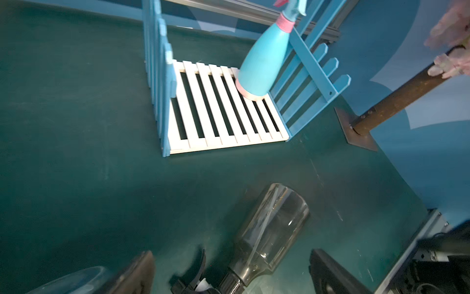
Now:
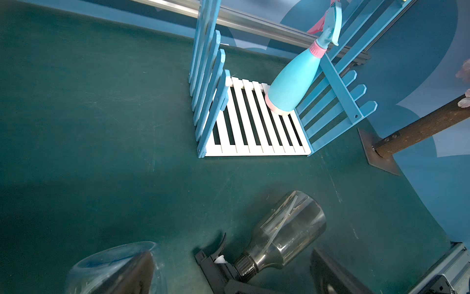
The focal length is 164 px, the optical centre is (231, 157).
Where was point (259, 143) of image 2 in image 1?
[232, 133]
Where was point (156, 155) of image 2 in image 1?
[109, 160]
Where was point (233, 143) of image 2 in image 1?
[203, 136]
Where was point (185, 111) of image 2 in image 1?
[143, 105]
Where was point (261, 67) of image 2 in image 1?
[230, 51]
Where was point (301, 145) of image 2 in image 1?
[278, 130]
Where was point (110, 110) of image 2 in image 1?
[43, 112]
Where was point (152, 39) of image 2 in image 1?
[97, 24]
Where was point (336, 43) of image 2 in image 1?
[304, 13]
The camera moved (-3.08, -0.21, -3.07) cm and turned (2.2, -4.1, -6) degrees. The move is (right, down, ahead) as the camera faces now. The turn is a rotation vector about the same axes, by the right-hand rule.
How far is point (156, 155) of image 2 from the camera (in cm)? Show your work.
Same point in image 1: (109, 160)
Lens distortion: small
Without the rotation = (109, 160) rotated by (-2.2, 4.1, 6) degrees = (126, 154)
Shift in x = 126 - 156 = -30 px
Pixels from centre = 126 - 231 = -105 px
Depth = (focal length * move right - pixels from centre * move ahead) / shift = (164 * (-3.08) - (-105) * (-3.07)) / (-30) = (-505.12 - 322.35) / (-30) = -827.47 / (-30) = 27.6 cm
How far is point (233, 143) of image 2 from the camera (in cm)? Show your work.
Same point in image 1: (203, 136)
Lens distortion: small
Without the rotation = (203, 136) rotated by (-2.2, 4.1, 6) degrees = (217, 140)
Shift in x = 217 - 233 = -16 px
Pixels from centre = 217 - 231 = -14 px
Depth = (focal length * move right - pixels from centre * move ahead) / shift = (164 * (-3.08) - (-14) * (-3.07)) / (-16) = (-505.12 - 42.98) / (-16) = -548.1 / (-16) = 34.3 cm
